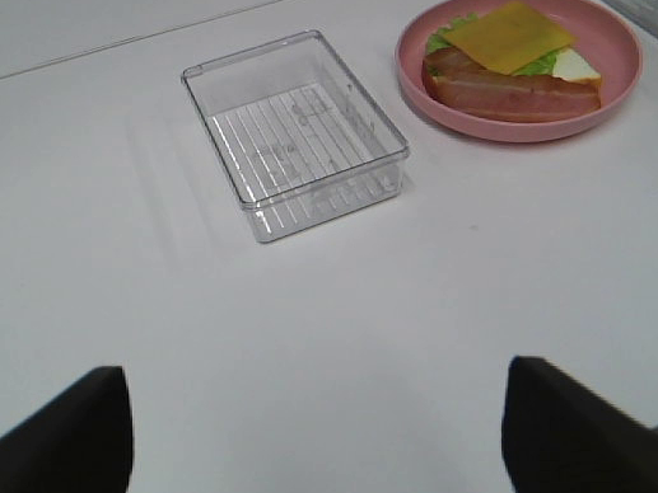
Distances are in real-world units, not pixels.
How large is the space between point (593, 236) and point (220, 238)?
0.274 m

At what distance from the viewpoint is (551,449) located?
0.102 meters

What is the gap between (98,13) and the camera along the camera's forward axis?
2.361 feet

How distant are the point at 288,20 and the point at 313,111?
0.532ft

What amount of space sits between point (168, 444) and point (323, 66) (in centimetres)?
35.9

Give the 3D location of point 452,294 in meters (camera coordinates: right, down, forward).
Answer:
(0.085, 0.033, 0.434)

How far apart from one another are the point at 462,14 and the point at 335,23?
133 mm

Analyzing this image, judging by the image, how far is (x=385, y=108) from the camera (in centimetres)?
57.2

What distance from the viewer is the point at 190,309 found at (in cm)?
44.2

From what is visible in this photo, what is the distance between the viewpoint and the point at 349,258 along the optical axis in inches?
18.17

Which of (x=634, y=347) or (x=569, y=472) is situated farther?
(x=634, y=347)

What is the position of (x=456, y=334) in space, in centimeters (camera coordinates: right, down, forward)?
(8.3, 5.8, 41.3)

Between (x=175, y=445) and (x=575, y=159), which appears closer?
(x=175, y=445)

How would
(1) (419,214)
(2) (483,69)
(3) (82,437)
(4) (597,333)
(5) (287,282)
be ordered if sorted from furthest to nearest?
1. (2) (483,69)
2. (1) (419,214)
3. (5) (287,282)
4. (4) (597,333)
5. (3) (82,437)

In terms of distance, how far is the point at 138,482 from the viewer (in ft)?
1.195

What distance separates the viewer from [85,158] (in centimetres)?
55.6

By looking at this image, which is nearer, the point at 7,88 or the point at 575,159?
the point at 575,159

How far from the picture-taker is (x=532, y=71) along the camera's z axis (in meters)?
0.541

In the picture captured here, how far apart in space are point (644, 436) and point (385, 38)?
23.81 inches

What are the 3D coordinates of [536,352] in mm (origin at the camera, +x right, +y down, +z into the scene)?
(130, 67, 401)

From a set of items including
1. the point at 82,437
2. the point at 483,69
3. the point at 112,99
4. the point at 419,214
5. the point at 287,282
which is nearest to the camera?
the point at 82,437

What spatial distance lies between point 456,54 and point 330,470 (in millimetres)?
376

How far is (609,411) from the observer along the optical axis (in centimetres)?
9.7
